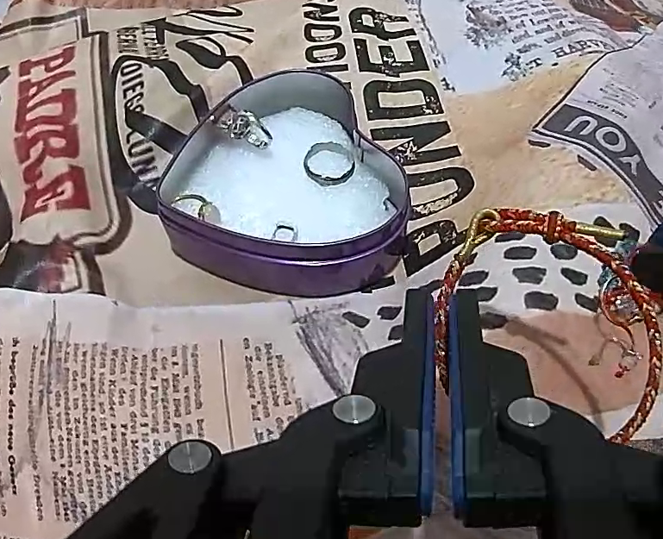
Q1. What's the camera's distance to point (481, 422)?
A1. Approx. 3.2 inches

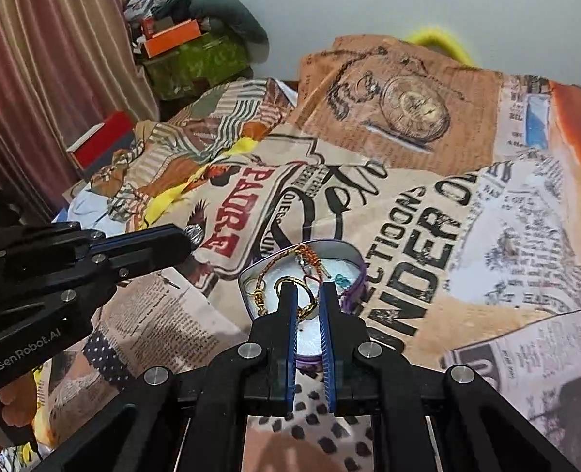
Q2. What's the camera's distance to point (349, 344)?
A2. Approx. 3.4 inches

